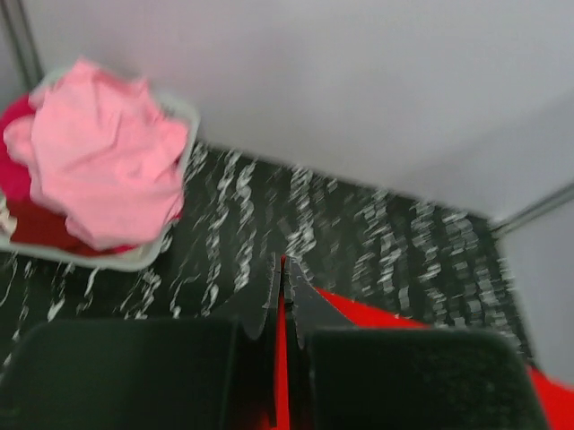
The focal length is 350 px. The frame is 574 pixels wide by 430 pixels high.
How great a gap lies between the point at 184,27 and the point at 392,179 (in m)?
0.571

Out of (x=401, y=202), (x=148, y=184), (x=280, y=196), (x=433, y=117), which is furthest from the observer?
(x=401, y=202)

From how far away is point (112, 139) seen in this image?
1.603 ft

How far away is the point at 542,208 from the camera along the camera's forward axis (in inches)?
35.94

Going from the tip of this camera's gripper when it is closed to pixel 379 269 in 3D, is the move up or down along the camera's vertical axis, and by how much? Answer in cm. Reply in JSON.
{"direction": "down", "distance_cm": 9.3}

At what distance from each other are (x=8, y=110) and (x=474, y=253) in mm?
1000

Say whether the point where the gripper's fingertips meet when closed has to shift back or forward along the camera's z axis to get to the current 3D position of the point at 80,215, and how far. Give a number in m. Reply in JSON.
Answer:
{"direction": "forward", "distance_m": 0.270}

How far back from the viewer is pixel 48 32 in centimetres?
56.4

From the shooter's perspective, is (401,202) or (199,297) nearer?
(199,297)

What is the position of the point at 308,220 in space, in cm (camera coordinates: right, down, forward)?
(4.3, 0.5, 76.9)

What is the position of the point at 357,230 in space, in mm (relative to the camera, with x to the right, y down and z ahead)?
(159, 28, 806)

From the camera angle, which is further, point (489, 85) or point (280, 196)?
point (280, 196)

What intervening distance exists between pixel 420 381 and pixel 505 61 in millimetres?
709

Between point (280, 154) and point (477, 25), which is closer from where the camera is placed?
point (477, 25)

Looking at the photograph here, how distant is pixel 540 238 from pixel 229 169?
82.1 centimetres

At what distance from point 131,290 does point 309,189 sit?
0.435 m

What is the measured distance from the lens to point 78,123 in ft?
1.529

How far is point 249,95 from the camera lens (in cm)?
66.0

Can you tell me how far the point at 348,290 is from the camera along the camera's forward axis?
2.357ft

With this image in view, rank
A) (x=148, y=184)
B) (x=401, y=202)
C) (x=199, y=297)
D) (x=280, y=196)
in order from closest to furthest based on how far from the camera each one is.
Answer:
(x=148, y=184) < (x=199, y=297) < (x=280, y=196) < (x=401, y=202)

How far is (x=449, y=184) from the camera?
881 millimetres

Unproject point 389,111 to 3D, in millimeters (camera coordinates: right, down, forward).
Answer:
(198, -209, 682)

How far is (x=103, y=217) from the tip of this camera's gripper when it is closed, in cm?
37.1

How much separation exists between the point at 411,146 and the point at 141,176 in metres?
0.558

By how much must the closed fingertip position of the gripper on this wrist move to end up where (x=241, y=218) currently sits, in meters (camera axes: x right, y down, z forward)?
(-0.093, -0.020, 0.566)

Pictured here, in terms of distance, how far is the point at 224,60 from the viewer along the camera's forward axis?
1.959 feet

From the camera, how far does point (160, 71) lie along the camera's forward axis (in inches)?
24.41
